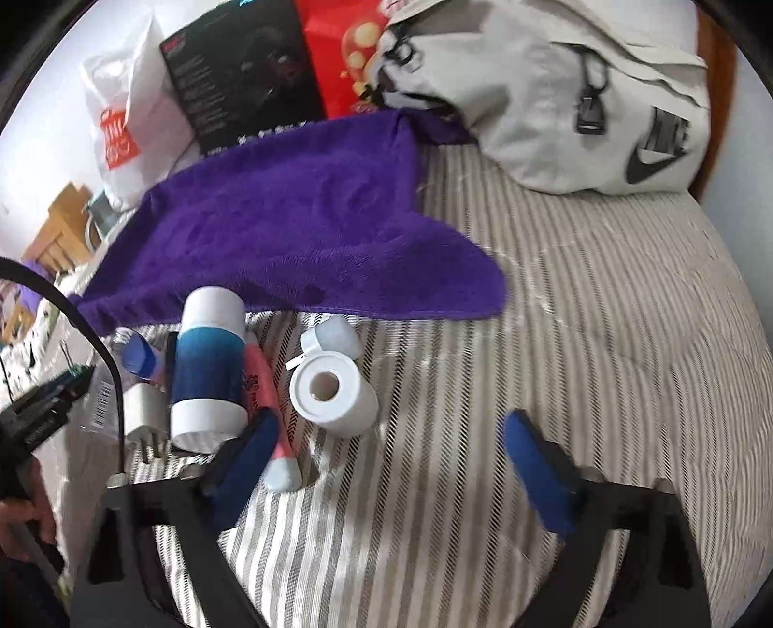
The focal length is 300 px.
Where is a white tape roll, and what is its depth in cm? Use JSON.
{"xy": [334, 402], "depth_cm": 10.4}
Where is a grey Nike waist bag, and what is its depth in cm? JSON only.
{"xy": [575, 123], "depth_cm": 13.2}
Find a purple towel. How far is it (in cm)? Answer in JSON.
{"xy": [307, 219], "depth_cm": 20.1}
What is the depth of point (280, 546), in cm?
9.9
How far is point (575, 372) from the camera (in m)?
0.124
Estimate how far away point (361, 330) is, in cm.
15.1
